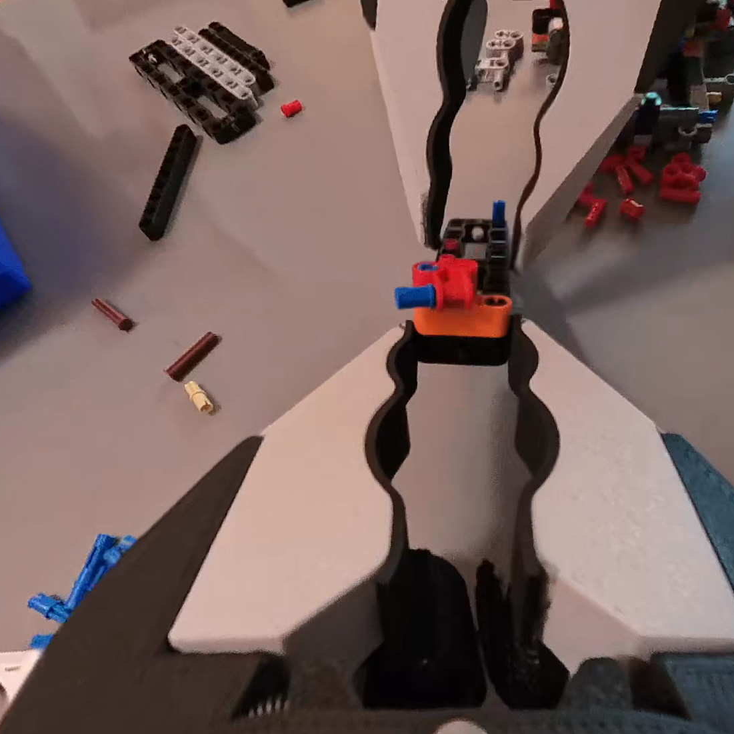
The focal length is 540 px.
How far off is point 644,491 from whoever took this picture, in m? Approximately 0.075 m.
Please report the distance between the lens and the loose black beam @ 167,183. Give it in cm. It's roughly 28.2 cm from the lens.
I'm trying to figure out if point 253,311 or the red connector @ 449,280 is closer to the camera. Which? It looks like the red connector @ 449,280 is nearer.
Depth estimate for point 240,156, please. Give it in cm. Its depth is about 29.2 cm.
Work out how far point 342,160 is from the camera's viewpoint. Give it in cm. 27.2 cm, roughly.
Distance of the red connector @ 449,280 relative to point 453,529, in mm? About 88 mm.
